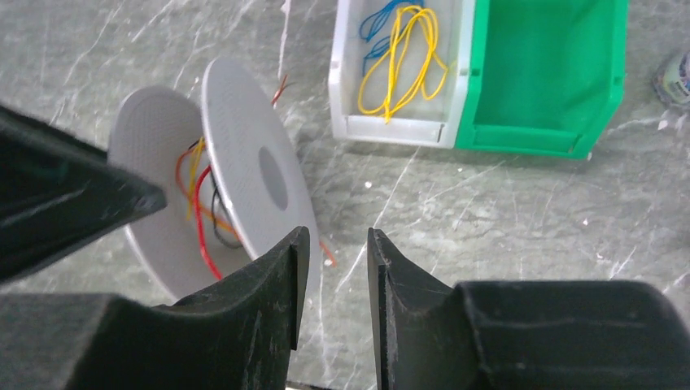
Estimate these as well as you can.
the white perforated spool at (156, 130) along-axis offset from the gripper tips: 11.8 centimetres.
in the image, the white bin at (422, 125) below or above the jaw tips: Above.
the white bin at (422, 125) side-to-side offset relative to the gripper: Right: 7.3 centimetres.
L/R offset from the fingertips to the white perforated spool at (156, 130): Left: 13.7 centimetres.
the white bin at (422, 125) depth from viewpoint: 33.5 centimetres.
